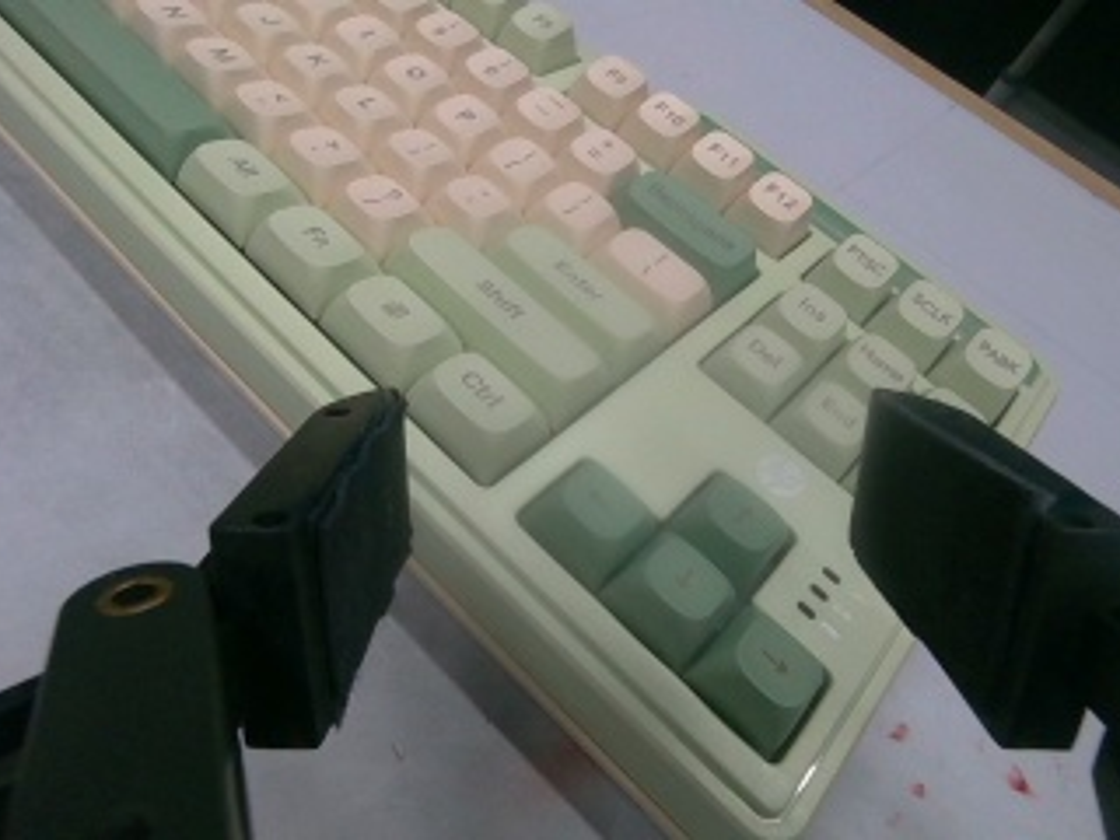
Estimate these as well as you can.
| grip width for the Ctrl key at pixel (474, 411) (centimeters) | 2.2 |
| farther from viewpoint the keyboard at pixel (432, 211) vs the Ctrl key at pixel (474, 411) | keyboard |
